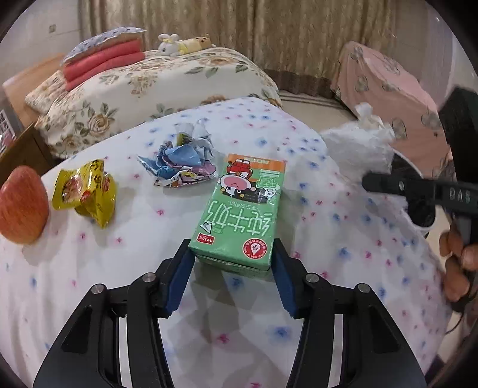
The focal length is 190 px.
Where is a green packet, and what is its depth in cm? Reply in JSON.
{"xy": [233, 237], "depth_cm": 10.6}
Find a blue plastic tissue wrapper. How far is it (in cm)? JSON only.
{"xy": [183, 163], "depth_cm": 15.9}
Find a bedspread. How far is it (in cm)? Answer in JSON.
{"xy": [120, 98], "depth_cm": 67.7}
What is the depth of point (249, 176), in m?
0.135
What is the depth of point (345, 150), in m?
0.132
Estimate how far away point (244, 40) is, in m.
1.331
